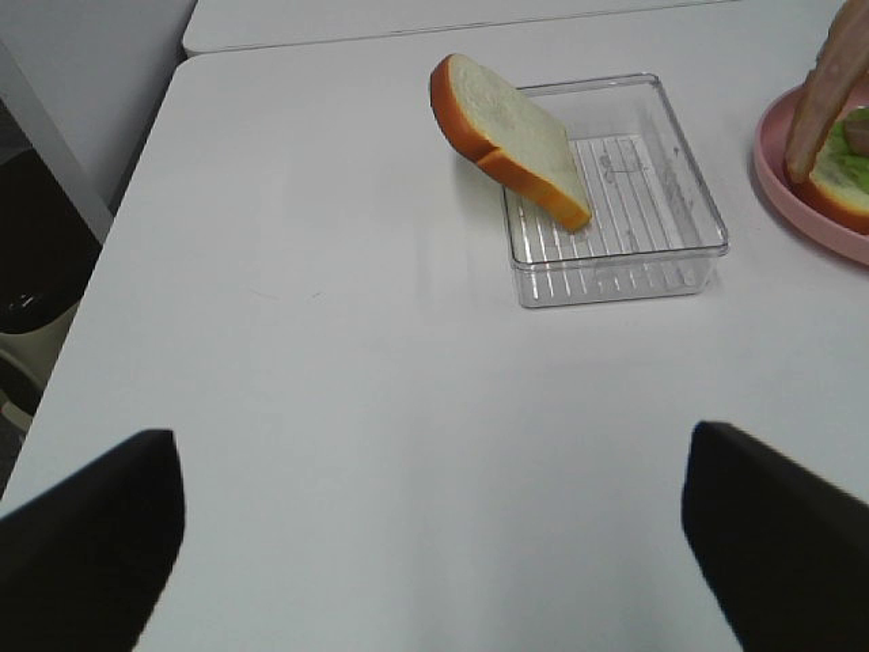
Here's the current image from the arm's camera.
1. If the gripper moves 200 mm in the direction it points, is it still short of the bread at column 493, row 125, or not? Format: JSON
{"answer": true}
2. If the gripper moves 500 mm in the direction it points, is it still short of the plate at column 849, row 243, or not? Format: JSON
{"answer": false}
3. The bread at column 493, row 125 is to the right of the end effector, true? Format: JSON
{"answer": true}
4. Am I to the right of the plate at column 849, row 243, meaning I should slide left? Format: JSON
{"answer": false}
